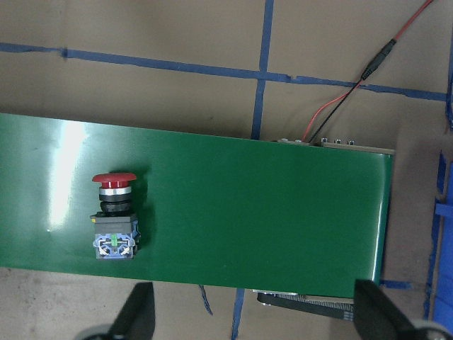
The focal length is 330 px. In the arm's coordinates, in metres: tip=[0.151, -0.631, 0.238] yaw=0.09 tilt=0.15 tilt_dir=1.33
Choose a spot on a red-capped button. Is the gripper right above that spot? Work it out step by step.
Red-capped button: at (114, 180)
Spot straight below the gripper: (232, 232)
Gap right in the image ≈ -0.111 m
Gap up in the image ≈ 0.055 m
Image right, in the arm's axes = (cos(yaw), sin(yaw)) = (cos(0.09), sin(0.09)) = (0.996, 0.090)
Image up, in the arm's axes = (-sin(yaw), cos(yaw)) = (-0.090, 0.996)
Move = gap right · image right + gap up · image up = -0.111 · (0.996, 0.090) + 0.055 · (-0.090, 0.996) = (-0.116, 0.045) m
Goal = tip + move = (0.151, -0.631) + (-0.116, 0.045) = (0.035, -0.586) m
Length of the move = √((-0.116)² + 0.045²) = 0.124 m
Lined up (within 0.02 m)? 0.124 ≥ 0.02, so no
